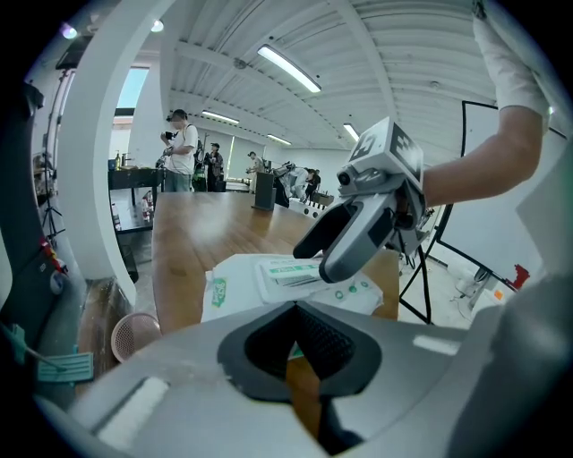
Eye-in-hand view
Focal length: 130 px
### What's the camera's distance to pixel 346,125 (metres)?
Looks like 2.446 m.

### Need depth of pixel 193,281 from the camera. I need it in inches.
Somewhere near 5.9 in.

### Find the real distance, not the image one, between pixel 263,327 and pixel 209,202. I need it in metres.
0.596 m or so.

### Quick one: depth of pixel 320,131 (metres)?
I'd estimate 3.668 m.

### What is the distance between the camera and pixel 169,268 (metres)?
Around 0.153 m.

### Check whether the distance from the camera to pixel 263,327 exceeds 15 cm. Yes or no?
No

